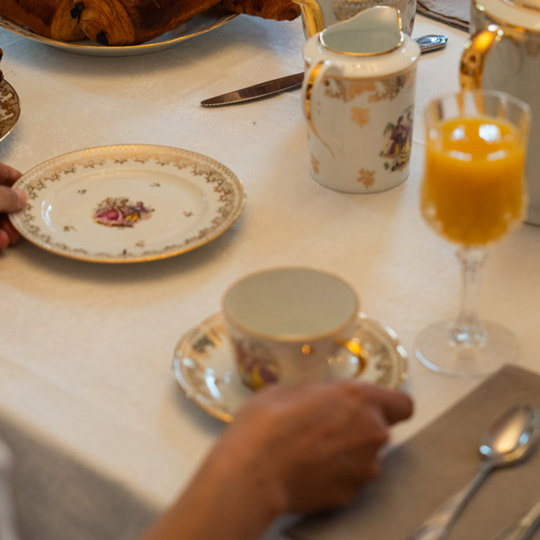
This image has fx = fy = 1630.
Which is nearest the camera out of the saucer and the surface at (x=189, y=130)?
the saucer

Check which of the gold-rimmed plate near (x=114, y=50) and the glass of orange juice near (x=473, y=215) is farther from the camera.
the gold-rimmed plate

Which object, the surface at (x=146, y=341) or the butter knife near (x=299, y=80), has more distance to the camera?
the butter knife near (x=299, y=80)

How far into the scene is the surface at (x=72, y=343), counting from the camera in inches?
about 43.8 inches

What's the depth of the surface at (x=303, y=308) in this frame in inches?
about 42.2 inches

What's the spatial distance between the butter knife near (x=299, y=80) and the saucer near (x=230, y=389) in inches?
about 15.9 inches

